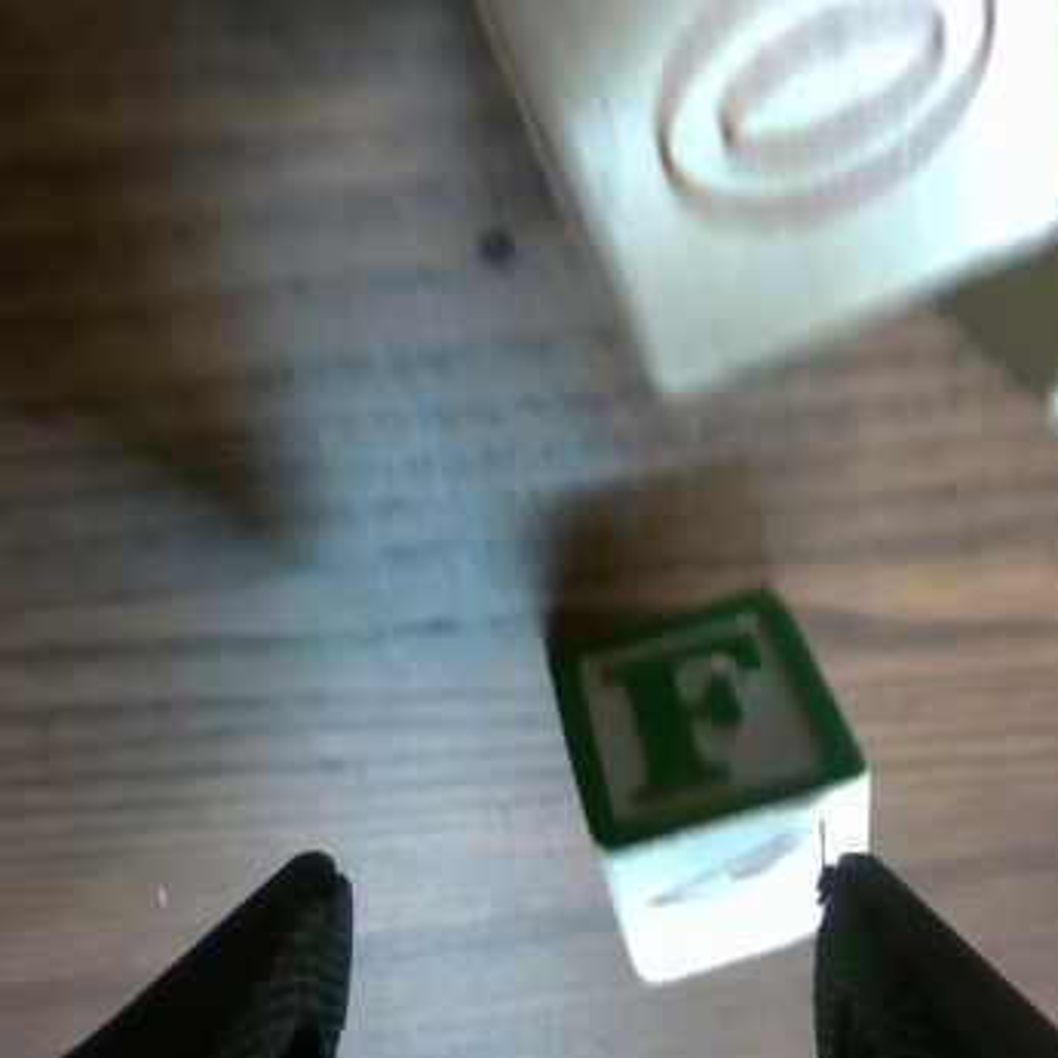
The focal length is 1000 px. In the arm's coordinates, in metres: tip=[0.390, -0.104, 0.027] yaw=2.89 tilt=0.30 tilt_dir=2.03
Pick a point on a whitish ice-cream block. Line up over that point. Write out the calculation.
Whitish ice-cream block: at (814, 151)
Spot straight below the gripper: (503, 654)
Offset right in the picture ≈ 0.016 m
Offset up in the picture ≈ 0.068 m
Picture right, in the arm's axes = (cos(yaw), sin(yaw)) = (cos(2.89), sin(2.89)) = (-0.969, 0.249)
Picture up, in the arm's axes = (-sin(yaw), cos(yaw)) = (-0.249, -0.969)
Move = offset right × picture right + offset up × picture up = 0.016 × (-0.969, 0.249) + 0.068 × (-0.249, -0.969) = (-0.032, -0.062) m
New position = tip + move = (0.390, -0.104) + (-0.032, -0.062) = (0.358, -0.166) m
Distance to move = √((-0.032)² + (-0.062)²) = 0.070 m
Lined up to begin with (within 0.02 m)? 0.070 ≥ 0.02, so no
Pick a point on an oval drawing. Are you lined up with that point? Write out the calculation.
Oval drawing: at (820, 90)
Spot straight below the gripper: (503, 654)
Offset right in the picture ≈ 0.016 m
Offset up in the picture ≈ 0.072 m
Picture right, in the arm's axes = (cos(yaw), sin(yaw)) = (cos(2.89), sin(2.89)) = (-0.969, 0.249)
Picture up, in the arm's axes = (-sin(yaw), cos(yaw)) = (-0.249, -0.969)
Move = offset right × picture right + offset up × picture up = 0.016 × (-0.969, 0.249) + 0.072 × (-0.249, -0.969) = (-0.033, -0.066) m
New position = tip + move = (0.390, -0.104) + (-0.033, -0.066) = (0.357, -0.170) m
Distance to move = √((-0.033)² + (-0.066)²) = 0.074 m
Lined up (within 0.02 m)? 0.074 ≥ 0.02, so no
